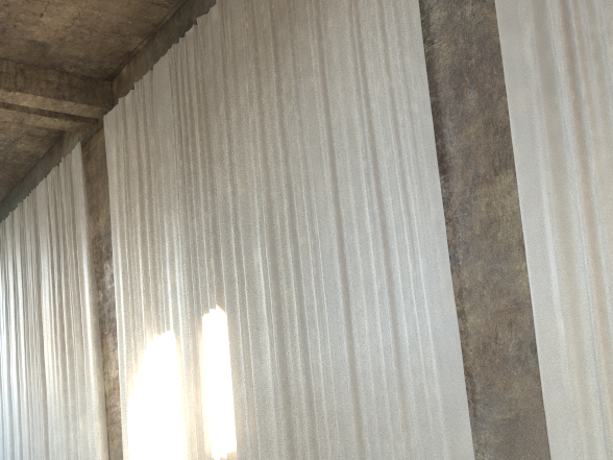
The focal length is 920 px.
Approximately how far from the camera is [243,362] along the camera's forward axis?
11.8 m

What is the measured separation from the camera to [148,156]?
14775 mm

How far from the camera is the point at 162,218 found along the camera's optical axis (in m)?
14.2

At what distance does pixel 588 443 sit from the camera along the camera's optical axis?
751cm

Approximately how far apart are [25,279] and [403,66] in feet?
38.9

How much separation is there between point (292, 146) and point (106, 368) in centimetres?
647

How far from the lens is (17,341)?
19.4 meters

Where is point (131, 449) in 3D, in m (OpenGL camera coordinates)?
(-2.81, -3.50, -14.31)

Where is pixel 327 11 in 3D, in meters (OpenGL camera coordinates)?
(0.23, 2.48, -11.19)

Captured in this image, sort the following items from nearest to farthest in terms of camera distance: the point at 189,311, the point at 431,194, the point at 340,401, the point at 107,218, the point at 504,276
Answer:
the point at 504,276, the point at 431,194, the point at 340,401, the point at 189,311, the point at 107,218

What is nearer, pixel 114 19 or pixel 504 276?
pixel 504 276

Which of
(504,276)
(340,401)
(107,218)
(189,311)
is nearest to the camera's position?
(504,276)

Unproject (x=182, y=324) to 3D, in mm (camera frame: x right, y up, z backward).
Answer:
(-1808, -1379, -13323)

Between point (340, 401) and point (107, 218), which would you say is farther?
point (107, 218)

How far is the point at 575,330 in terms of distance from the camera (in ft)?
25.5

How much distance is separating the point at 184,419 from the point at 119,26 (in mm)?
6341

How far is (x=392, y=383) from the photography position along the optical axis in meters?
9.49

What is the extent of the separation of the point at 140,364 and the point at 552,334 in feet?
26.4

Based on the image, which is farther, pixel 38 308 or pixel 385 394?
pixel 38 308

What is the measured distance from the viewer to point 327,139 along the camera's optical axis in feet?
35.5

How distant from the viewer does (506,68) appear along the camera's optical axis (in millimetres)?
8792

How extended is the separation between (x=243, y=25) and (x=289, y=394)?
5.00 meters

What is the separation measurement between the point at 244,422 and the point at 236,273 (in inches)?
78.6
